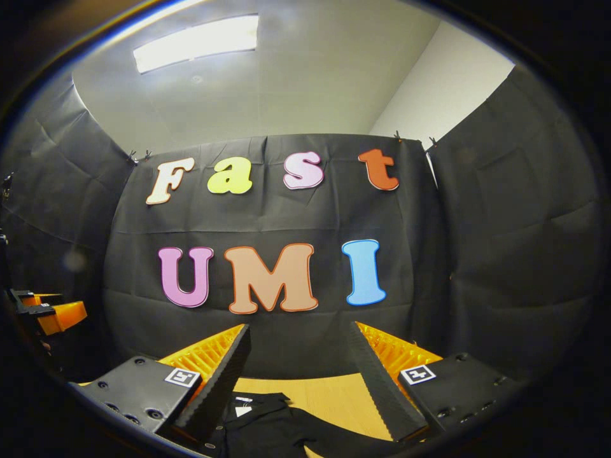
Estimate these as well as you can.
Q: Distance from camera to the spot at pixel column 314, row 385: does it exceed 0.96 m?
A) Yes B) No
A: B)
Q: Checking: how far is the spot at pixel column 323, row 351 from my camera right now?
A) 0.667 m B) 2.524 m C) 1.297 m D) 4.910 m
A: A)
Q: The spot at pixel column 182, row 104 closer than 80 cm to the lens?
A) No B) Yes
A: A)
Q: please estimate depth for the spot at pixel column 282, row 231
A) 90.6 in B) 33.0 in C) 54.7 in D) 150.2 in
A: B)
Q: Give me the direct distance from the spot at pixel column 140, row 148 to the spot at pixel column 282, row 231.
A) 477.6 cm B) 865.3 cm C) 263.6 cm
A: C)
